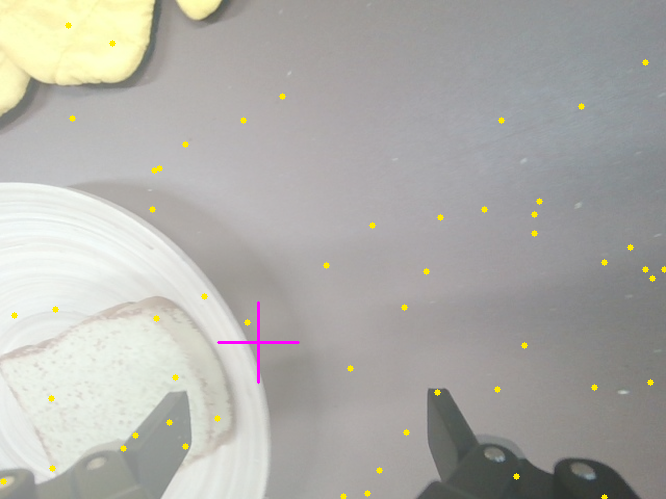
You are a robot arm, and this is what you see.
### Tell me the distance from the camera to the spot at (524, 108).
Approximately 23.7 cm

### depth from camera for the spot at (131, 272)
Approximately 24.5 cm

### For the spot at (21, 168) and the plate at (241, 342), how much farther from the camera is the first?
Approximately 5.2 cm

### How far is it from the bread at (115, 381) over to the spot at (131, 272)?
Approximately 6.6 cm

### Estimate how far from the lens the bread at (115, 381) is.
Approximately 24.0 cm

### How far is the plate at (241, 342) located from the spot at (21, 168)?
Approximately 20.6 cm

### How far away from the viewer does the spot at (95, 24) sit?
Approximately 24.6 cm

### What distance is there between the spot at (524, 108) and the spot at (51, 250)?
Approximately 30.3 cm

